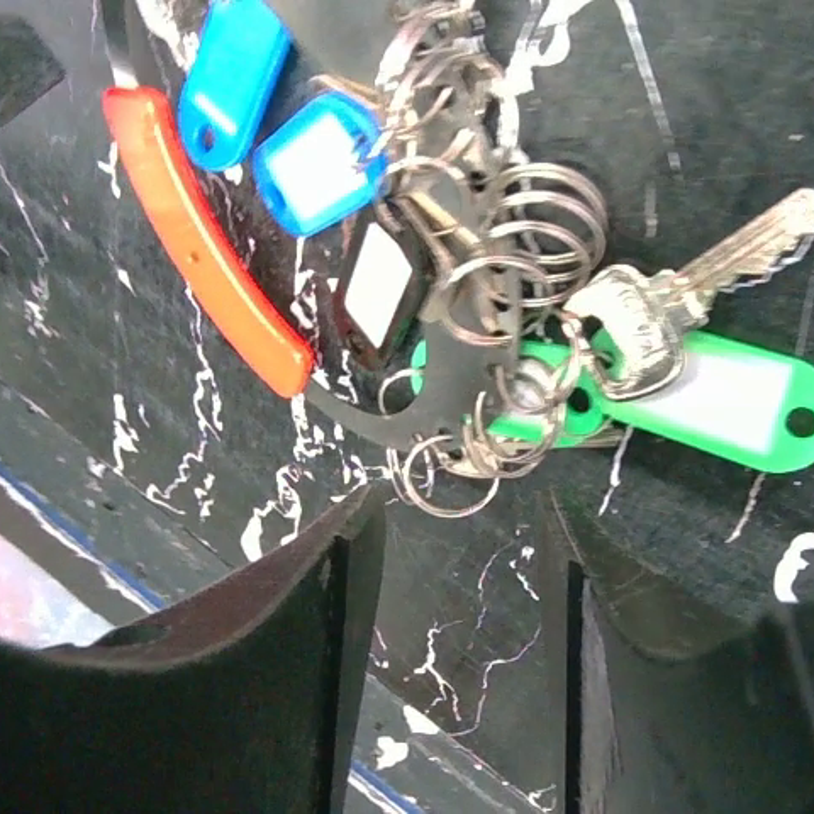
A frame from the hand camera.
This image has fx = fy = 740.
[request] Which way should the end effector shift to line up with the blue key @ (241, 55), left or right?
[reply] Left
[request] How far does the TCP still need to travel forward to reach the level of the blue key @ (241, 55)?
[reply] Approx. 7.1 centimetres
